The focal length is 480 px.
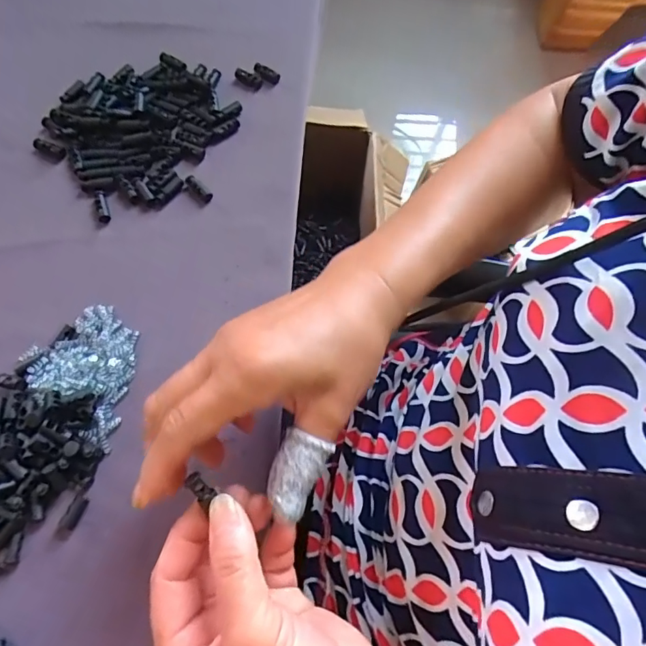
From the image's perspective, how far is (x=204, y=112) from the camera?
0.401 meters

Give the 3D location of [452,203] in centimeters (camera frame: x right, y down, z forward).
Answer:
(7.7, -7.1, 28.8)

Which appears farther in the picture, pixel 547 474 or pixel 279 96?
pixel 279 96

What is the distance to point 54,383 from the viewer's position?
1.006ft

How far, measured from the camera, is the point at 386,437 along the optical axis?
13.06 inches

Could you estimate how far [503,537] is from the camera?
0.187 meters

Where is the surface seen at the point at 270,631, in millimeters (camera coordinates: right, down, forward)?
(-20, 120, 188)

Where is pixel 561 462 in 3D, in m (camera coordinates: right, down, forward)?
(0.089, 0.052, 0.180)

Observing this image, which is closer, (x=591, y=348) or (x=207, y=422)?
(x=591, y=348)

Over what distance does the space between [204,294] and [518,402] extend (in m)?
0.232

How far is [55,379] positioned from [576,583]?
0.981ft

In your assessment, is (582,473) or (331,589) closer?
(582,473)

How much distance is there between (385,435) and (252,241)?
0.174m

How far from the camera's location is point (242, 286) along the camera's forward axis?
0.355m

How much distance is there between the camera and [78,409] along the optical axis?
0.988 feet

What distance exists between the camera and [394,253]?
268 millimetres

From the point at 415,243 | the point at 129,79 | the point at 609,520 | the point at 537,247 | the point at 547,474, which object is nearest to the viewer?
the point at 609,520

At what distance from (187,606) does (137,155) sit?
12.74 inches

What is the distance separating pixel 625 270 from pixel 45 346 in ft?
1.102

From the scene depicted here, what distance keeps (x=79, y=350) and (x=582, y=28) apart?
144.3 cm

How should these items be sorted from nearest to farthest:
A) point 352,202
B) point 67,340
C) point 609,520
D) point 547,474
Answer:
1. point 609,520
2. point 547,474
3. point 67,340
4. point 352,202

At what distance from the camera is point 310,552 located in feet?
1.131

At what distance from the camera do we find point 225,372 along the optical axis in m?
0.214
